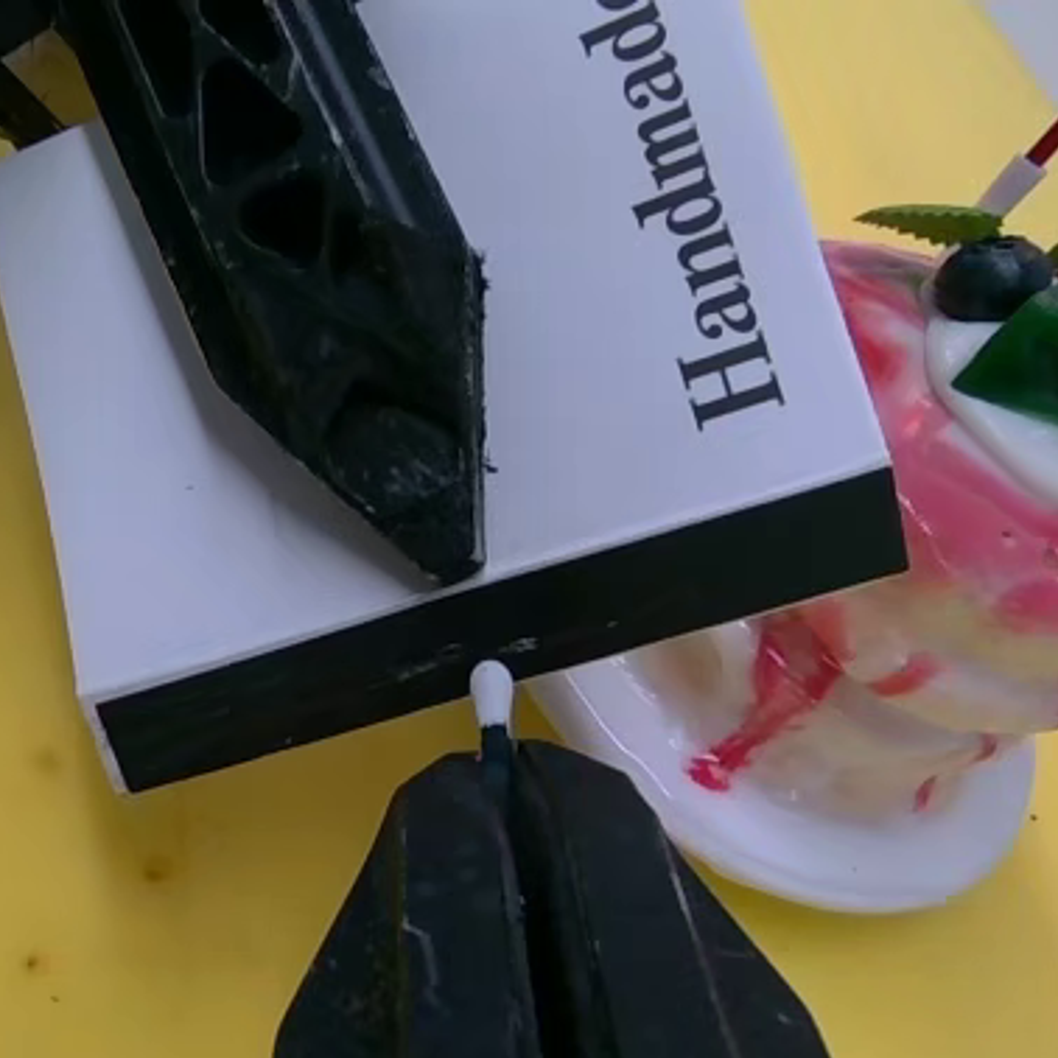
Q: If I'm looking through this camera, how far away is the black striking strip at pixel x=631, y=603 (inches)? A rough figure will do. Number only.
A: 4
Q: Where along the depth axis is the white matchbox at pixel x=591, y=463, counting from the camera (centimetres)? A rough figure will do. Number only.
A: 11
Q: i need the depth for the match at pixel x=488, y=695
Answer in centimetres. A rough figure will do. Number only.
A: 11
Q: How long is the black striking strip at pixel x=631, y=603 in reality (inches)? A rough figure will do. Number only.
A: 3
